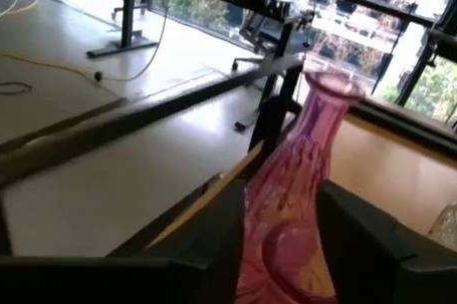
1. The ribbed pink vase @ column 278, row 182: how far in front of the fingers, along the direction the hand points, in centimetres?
7.4 centimetres
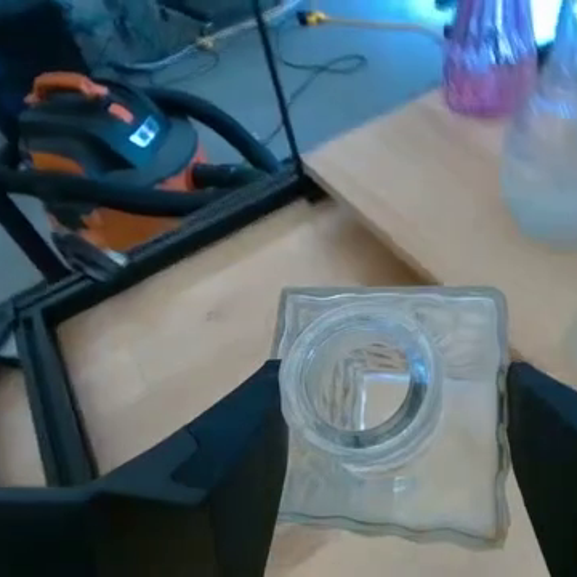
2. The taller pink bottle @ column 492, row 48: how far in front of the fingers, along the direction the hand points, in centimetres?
29.8 centimetres
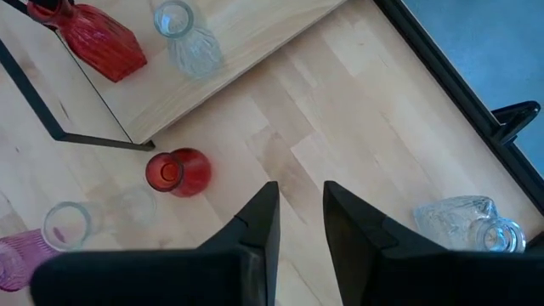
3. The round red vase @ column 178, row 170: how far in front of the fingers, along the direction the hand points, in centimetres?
18.2 centimetres
